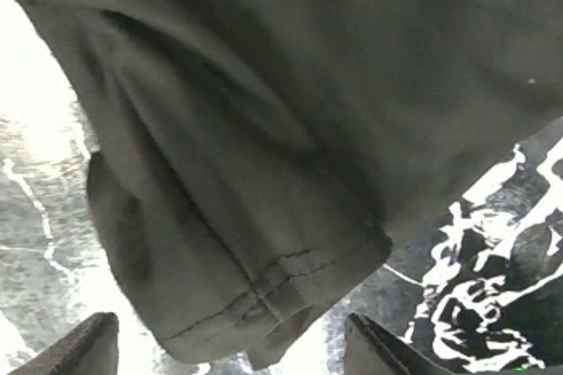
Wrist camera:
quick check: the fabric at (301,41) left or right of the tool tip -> right
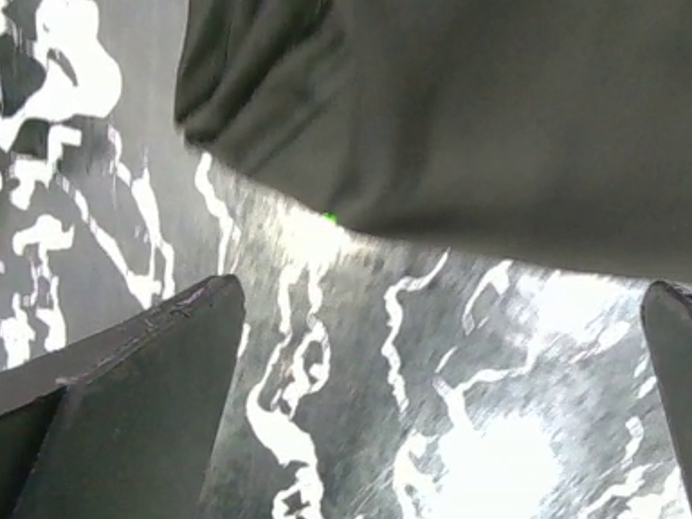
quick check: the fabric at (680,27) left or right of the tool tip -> right
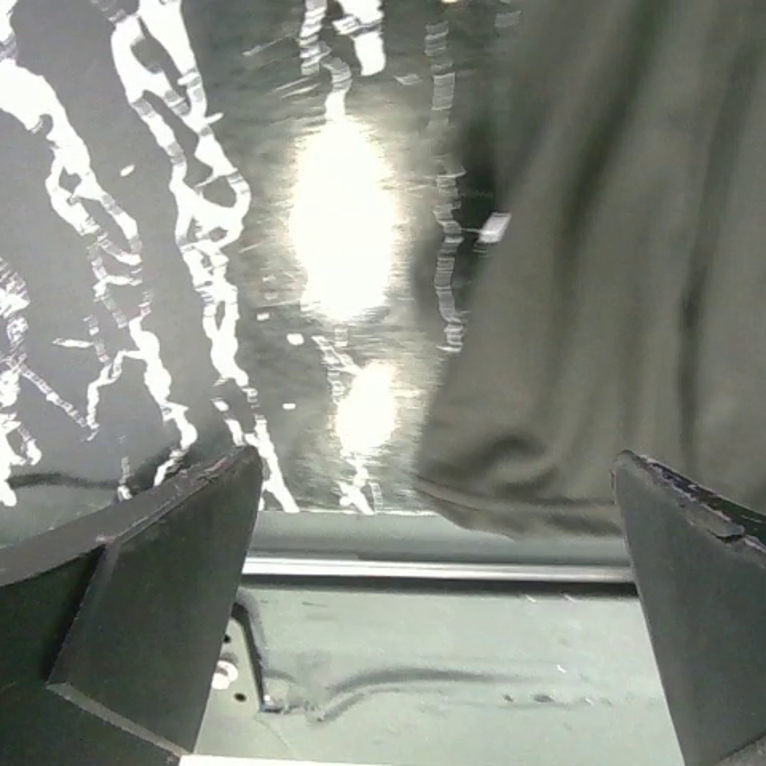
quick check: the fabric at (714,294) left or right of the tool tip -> right
